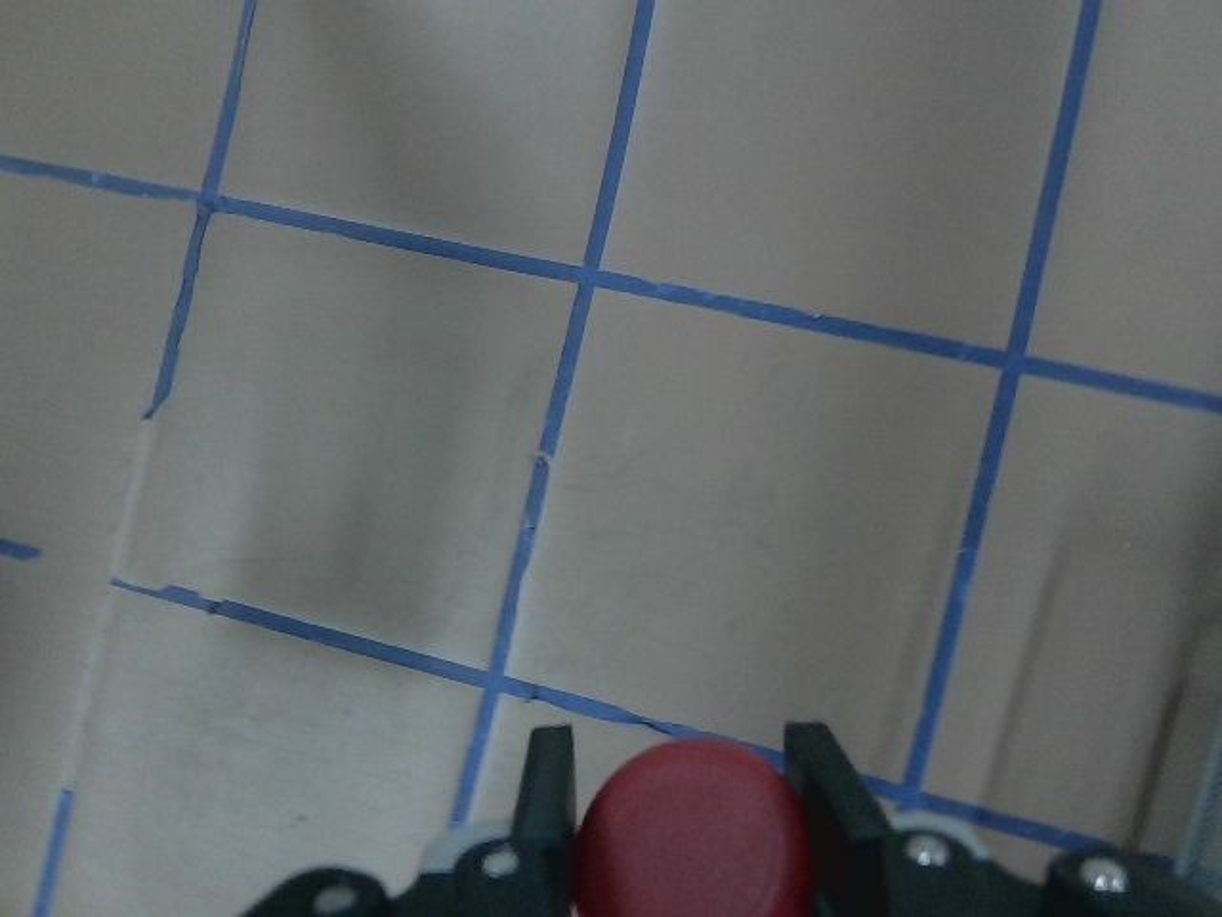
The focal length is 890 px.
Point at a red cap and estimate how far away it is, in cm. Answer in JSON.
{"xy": [694, 831], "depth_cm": 14.0}
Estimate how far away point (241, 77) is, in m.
0.54
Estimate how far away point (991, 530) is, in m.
0.47
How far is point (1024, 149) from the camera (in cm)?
47.4
